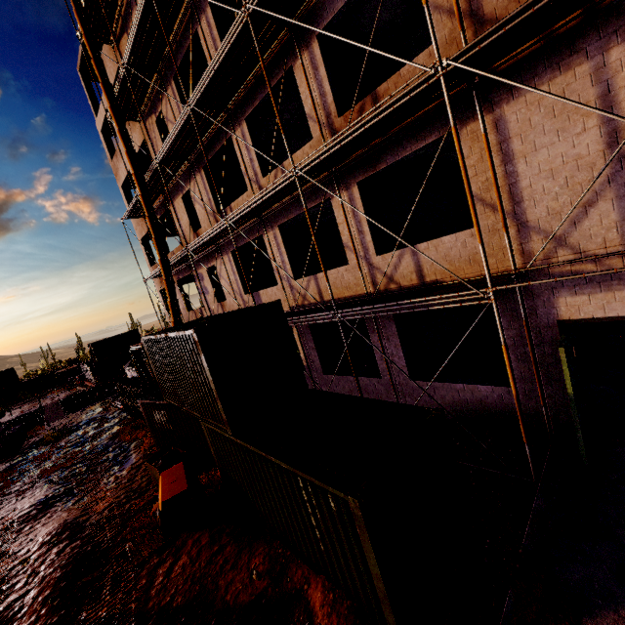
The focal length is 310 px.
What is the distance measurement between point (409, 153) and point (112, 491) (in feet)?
49.6

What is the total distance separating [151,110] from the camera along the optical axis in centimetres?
1630

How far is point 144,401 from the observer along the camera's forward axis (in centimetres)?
1309

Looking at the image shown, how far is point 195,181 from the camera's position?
48.6ft

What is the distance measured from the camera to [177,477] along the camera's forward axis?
8.80m

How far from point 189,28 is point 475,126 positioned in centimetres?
1221

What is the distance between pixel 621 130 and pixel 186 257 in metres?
16.5

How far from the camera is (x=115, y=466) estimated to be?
46.6ft

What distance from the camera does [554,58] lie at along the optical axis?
549 centimetres

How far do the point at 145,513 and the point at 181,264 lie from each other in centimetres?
1270

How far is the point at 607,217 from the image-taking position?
5621 millimetres

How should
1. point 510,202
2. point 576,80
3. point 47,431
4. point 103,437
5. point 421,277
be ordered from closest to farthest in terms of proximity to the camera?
point 576,80, point 510,202, point 421,277, point 103,437, point 47,431

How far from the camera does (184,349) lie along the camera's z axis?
8.08 meters

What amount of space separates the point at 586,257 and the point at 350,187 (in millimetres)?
5884

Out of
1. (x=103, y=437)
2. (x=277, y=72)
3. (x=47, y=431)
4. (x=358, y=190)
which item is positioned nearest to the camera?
(x=358, y=190)

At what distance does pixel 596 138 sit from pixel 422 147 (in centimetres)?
328

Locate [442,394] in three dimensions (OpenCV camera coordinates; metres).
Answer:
(3.81, 2.38, 9.12)

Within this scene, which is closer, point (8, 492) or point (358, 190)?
point (358, 190)

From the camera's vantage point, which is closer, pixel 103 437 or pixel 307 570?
pixel 307 570

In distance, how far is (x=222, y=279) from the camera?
54.0 ft

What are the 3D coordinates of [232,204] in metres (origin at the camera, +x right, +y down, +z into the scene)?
(-3.49, -4.73, 13.70)

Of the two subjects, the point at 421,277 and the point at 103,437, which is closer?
the point at 421,277

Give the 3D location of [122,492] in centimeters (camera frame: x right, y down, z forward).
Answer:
(-690, 655, 1136)
